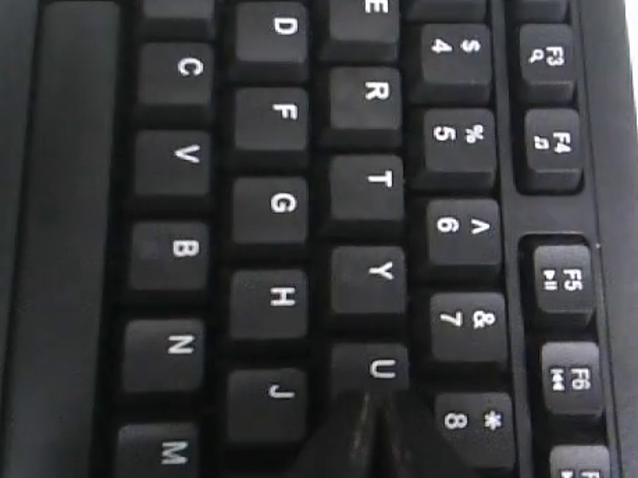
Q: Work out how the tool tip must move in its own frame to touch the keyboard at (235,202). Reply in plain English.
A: Should be 2.7 centimetres to the left, 4.2 centimetres up and 3.1 centimetres forward.
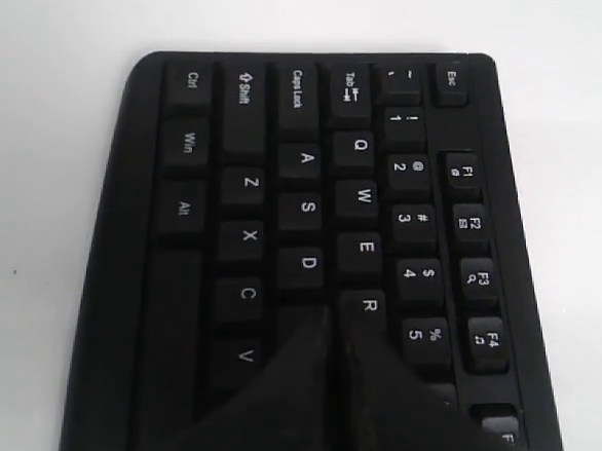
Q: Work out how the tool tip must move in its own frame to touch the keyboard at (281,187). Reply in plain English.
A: Should be 1.7 centimetres to the left, 2.5 centimetres up and 6.6 centimetres forward.
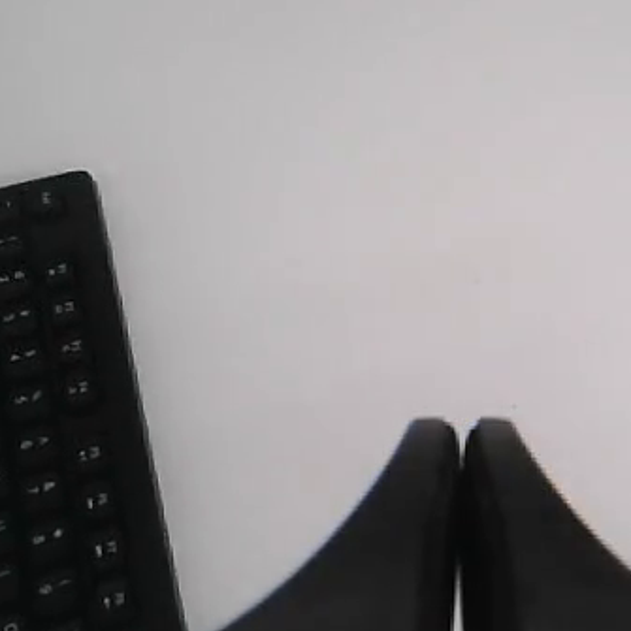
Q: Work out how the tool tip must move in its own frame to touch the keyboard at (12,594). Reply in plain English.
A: Should be 15.9 centimetres to the left, 15.5 centimetres down and 18.0 centimetres forward.
